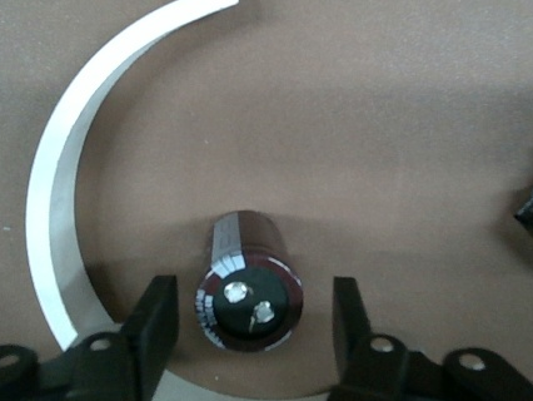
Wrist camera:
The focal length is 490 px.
the capacitor at pixel <248, 305> breadth ... 2.7 cm
